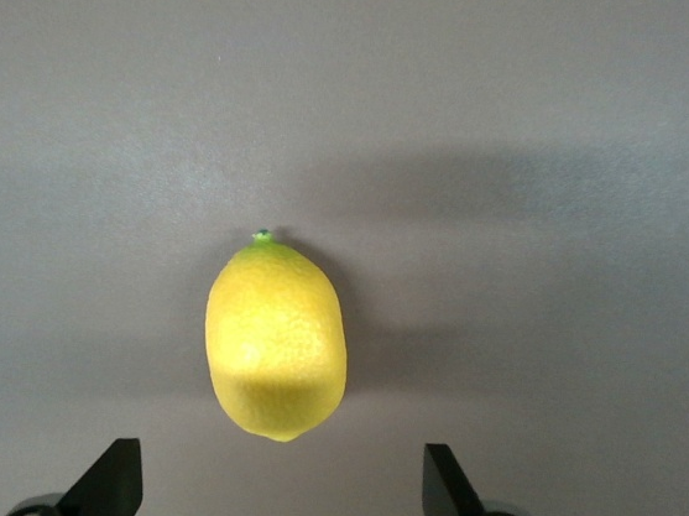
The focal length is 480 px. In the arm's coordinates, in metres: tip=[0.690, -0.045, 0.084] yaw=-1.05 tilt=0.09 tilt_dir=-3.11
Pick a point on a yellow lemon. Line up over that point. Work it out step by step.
Yellow lemon: pixel (275, 338)
Where the gripper would land: (290, 425)
Gap right in the picture ≈ -0.005 m
Gap up in the picture ≈ 0.038 m
Picture right, in the arm's axes = (cos(yaw), sin(yaw)) = (cos(-1.05), sin(-1.05)) = (0.498, -0.867)
Picture up, in the arm's axes = (-sin(yaw), cos(yaw)) = (0.867, 0.498)
Move = gap right * picture right + gap up * picture up = -0.005 * (0.498, -0.867) + 0.038 * (0.867, 0.498) = (0.030, 0.023) m
Goal = tip + move = (0.690, -0.045) + (0.030, 0.023) = (0.720, -0.022) m
Length of the move = sqrt(0.030^2 + 0.023^2) = 0.038 m
Lined up to begin with (within 0.02 m)? 0.038 >= 0.02, so no
